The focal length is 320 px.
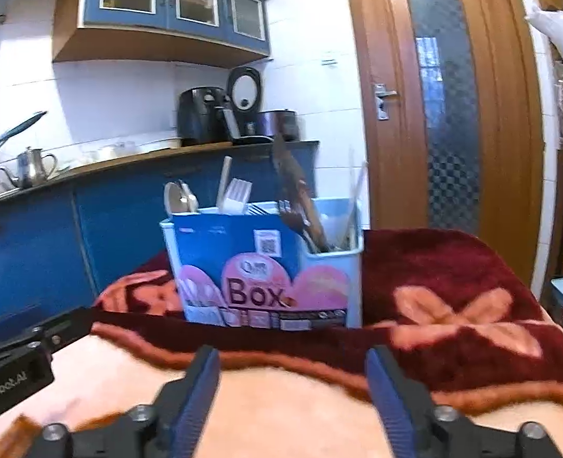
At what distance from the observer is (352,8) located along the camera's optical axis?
51.27 inches

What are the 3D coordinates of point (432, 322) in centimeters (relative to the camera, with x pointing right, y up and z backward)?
(15.7, -9.4, -29.4)

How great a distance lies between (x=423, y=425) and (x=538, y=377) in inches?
7.72

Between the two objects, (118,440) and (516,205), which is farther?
(516,205)

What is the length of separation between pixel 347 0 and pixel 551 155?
1.230 meters

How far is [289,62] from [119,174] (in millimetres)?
1219

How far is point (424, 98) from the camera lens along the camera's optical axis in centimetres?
127.5

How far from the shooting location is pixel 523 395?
0.491 ft

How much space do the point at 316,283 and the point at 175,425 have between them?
0.212 m

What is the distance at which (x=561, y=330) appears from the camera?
0.204 meters

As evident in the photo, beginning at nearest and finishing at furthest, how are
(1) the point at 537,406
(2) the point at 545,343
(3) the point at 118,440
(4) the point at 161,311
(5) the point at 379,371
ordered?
(3) the point at 118,440 → (5) the point at 379,371 → (1) the point at 537,406 → (2) the point at 545,343 → (4) the point at 161,311

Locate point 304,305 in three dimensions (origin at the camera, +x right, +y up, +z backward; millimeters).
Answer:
(21, -67, -277)

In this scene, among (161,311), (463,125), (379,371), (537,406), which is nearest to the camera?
(379,371)

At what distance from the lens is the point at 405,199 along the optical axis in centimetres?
144.9

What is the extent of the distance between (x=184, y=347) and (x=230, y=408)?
0.310 ft

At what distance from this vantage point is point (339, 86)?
1494 mm

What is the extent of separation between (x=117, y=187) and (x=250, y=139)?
0.763 m

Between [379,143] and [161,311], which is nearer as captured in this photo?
[161,311]

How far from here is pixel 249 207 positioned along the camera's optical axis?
33.7cm

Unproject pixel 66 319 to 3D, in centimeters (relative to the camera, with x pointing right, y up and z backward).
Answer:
(-12.8, -4.9, -15.2)

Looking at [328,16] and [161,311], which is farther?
[328,16]

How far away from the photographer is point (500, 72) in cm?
104.5

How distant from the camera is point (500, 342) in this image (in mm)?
211
